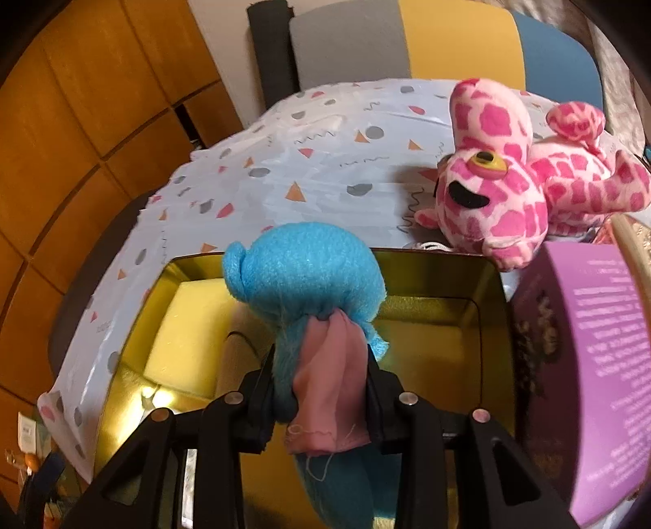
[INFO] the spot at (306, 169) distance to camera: 0.31 m
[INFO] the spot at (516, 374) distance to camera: 0.09 m
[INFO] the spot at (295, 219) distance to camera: 0.26 m
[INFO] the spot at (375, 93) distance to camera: 0.42 m
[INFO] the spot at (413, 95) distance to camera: 0.38 m
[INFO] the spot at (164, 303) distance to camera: 0.21 m
